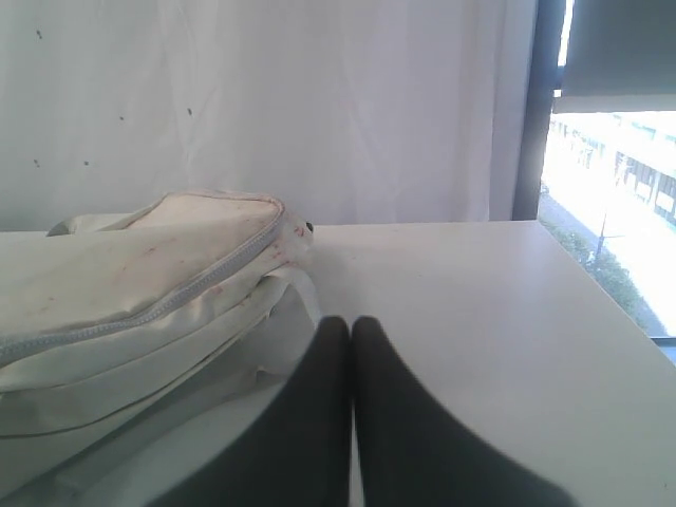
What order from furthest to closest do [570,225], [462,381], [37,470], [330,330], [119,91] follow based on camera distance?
[570,225] → [119,91] → [462,381] → [37,470] → [330,330]

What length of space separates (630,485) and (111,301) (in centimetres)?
38.0

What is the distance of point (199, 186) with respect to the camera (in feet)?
2.765

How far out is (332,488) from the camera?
0.062 meters

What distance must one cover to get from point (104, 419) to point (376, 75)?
589 millimetres

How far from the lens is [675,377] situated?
44.0 cm

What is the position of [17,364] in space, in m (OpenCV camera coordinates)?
(-0.193, 0.081, 0.317)

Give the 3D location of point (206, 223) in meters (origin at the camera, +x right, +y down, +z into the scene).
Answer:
(-0.120, -0.007, 0.479)

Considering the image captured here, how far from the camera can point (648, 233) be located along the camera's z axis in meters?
1.090

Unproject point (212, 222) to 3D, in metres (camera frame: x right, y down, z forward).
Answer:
(-0.115, -0.008, 0.482)

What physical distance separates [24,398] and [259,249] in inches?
8.33

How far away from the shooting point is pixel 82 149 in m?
0.811

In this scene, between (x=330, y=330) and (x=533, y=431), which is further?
(x=533, y=431)

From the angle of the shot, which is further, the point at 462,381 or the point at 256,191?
the point at 256,191

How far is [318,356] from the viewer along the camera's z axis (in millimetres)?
97

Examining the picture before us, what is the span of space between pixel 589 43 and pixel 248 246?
0.677 m

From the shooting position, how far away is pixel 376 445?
7.1 centimetres

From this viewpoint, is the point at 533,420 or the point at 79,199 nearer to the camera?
the point at 533,420

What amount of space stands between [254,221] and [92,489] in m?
0.243

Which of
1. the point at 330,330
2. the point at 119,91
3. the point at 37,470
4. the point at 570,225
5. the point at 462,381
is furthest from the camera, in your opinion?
the point at 570,225

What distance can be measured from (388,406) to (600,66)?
91.9 cm

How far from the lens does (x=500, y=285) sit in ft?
1.967

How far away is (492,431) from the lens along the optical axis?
0.385 metres
